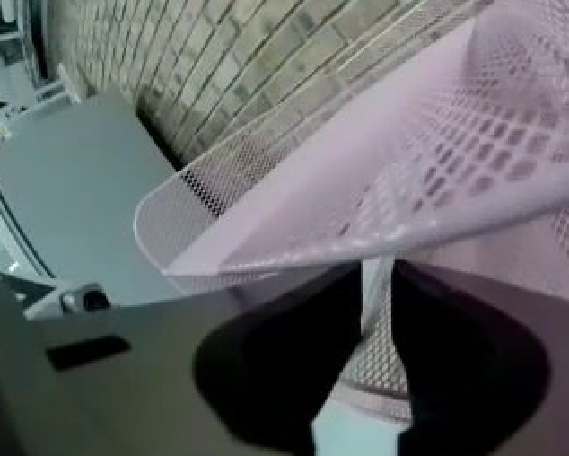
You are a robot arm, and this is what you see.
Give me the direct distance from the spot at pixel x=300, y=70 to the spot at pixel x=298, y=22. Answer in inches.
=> 4
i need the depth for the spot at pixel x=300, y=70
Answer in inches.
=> 18
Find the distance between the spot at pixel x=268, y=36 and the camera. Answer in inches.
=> 18
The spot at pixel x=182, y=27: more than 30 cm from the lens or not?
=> yes
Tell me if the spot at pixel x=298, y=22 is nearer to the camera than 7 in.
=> no
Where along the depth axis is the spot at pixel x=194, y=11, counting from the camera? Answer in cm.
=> 51
